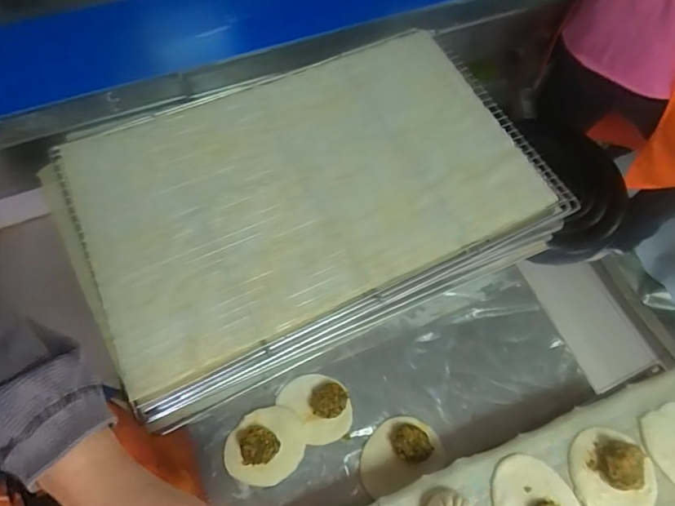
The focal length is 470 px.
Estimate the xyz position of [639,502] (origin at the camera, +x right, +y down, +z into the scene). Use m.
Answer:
(0.307, 0.253, 0.479)

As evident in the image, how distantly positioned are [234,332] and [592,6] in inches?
31.26

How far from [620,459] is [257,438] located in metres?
0.386

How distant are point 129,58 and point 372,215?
56.1 centimetres

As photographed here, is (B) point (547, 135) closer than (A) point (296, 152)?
No

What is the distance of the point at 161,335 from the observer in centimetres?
54.5

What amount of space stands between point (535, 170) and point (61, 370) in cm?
61.9

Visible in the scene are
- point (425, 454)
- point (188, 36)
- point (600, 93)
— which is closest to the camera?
point (425, 454)

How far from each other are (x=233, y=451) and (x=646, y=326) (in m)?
1.272

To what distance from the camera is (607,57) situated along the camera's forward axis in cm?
81.0

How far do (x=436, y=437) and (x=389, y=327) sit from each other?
14.9 centimetres

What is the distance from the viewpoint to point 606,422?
1.712ft

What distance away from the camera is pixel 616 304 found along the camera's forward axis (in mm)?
1363

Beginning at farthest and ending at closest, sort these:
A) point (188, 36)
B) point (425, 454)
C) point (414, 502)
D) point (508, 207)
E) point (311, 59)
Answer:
point (188, 36) → point (311, 59) → point (508, 207) → point (425, 454) → point (414, 502)

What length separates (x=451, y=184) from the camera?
642mm

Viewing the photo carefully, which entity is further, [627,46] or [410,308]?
[627,46]

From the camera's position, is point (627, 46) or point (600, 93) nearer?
point (627, 46)

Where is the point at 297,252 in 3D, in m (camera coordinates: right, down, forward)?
(-0.050, -0.001, 0.595)

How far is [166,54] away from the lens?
86.0cm

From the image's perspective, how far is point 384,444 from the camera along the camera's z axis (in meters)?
0.575

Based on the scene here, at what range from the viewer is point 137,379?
1.691 ft

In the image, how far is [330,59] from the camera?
744 millimetres

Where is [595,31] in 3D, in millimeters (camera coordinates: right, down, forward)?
(440, -378, 805)
